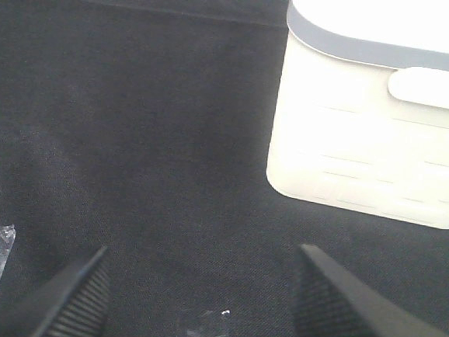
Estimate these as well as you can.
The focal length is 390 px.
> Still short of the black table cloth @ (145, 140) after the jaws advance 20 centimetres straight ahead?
Yes.
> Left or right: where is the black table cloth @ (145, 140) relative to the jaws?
left
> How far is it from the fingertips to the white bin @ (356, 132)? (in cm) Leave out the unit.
26.3
